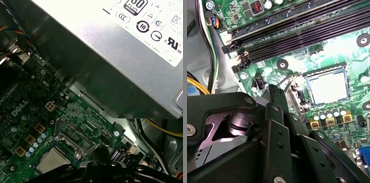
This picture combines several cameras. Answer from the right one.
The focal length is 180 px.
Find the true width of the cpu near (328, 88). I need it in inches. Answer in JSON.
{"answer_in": 1.5}
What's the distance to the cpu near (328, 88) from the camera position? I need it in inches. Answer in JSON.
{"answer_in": 7.3}
